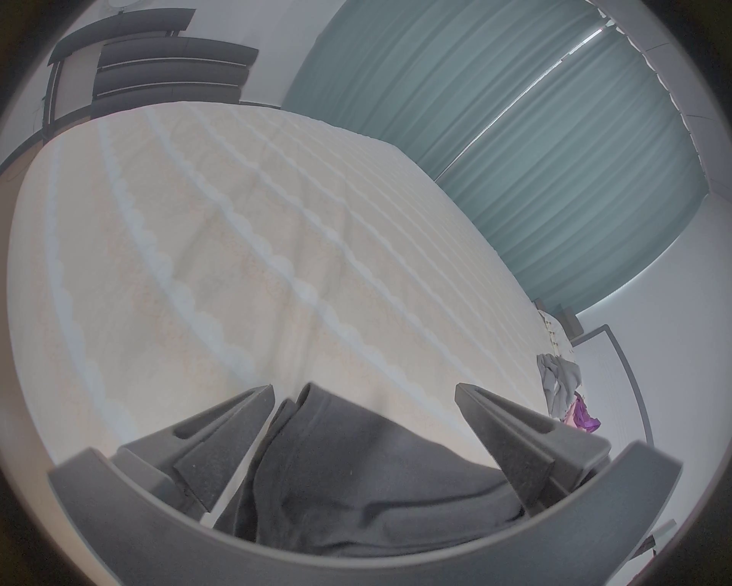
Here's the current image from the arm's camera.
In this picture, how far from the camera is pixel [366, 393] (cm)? 14.7 cm
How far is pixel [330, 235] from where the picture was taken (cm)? 21.7 cm
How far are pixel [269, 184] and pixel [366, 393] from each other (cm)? 24.4 cm
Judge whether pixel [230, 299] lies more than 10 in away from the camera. no
